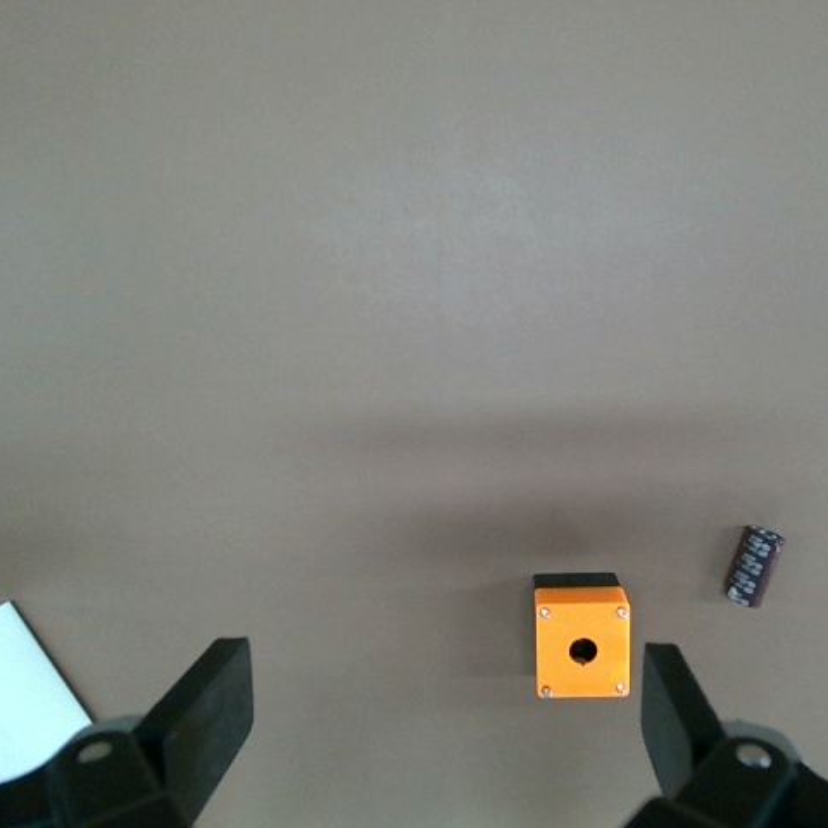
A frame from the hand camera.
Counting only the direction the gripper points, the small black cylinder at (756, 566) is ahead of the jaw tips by 36.2cm.
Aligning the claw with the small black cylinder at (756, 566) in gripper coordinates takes 22.3cm to the right and 10.4cm down.
